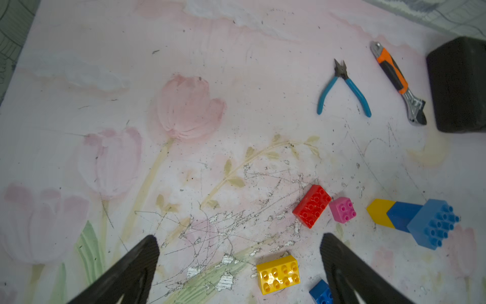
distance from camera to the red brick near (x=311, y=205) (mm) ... 283
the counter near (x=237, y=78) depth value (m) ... 0.309
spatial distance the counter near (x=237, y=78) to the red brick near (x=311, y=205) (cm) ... 24.3
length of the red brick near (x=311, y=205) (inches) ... 2.5
